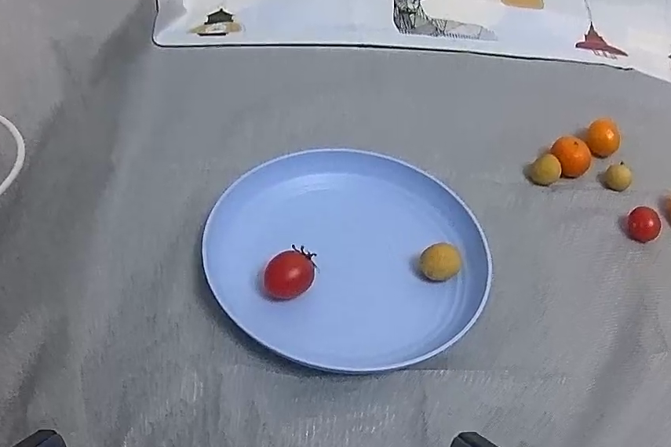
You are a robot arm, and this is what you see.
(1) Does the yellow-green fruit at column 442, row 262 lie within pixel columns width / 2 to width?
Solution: yes
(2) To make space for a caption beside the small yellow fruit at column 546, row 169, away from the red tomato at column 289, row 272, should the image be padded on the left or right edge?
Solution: right
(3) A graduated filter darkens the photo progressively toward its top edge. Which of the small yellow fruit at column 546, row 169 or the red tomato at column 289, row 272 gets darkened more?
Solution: the small yellow fruit
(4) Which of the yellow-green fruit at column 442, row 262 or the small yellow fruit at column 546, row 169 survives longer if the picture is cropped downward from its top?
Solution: the yellow-green fruit
